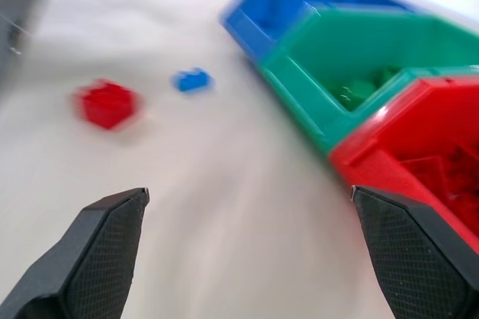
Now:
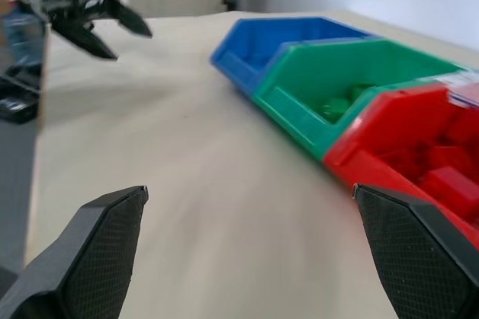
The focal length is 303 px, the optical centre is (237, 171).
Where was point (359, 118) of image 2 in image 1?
[385, 108]
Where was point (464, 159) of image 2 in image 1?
out of view
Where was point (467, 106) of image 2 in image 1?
out of view
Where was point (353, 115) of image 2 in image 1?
[378, 103]
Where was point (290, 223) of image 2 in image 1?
[276, 230]
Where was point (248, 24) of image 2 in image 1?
out of view
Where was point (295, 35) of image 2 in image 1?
[325, 2]
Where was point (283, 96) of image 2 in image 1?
[295, 70]
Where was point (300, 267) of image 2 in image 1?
[277, 291]
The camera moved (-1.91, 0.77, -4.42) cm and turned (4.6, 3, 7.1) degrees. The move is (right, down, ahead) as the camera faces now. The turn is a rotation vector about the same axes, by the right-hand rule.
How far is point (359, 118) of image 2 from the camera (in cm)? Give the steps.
Match in image 1: (385, 108)
Lens distortion: small
With the camera's turn undone = (385, 108) rotated by (-4.6, -3, -7.1) degrees = (357, 118)
Disparity in x = 357 - 359 = -2 px, too small to triangulate
Depth by eye ≈ 22.1 cm
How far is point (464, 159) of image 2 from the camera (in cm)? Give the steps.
Match in image 1: out of view, so can't triangulate
Depth by eye ≈ 22.6 cm
